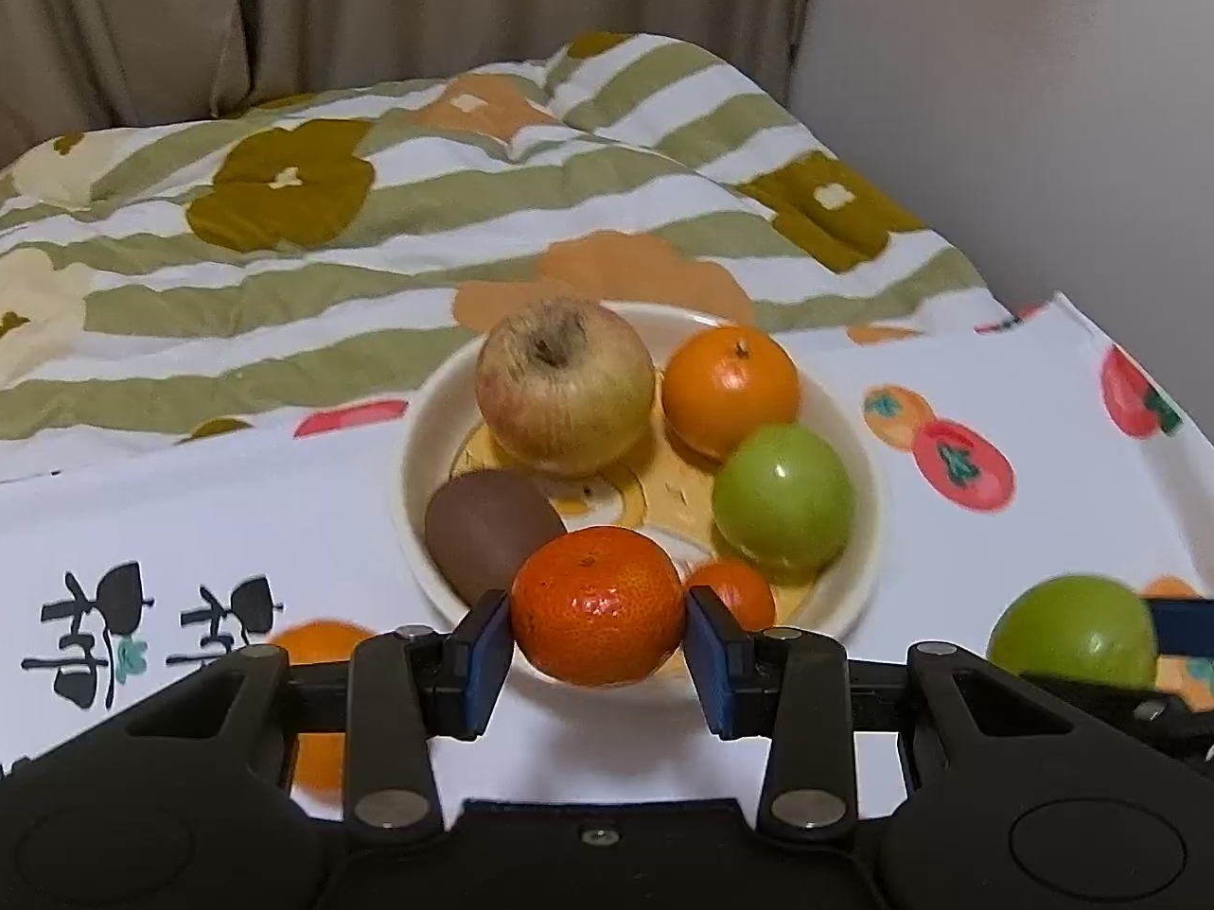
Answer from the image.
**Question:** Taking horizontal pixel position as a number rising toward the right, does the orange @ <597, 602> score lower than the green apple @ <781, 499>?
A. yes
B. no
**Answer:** A.

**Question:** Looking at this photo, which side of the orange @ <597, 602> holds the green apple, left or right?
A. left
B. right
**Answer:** B.

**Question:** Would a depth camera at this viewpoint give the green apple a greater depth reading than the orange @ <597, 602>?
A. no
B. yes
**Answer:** B.

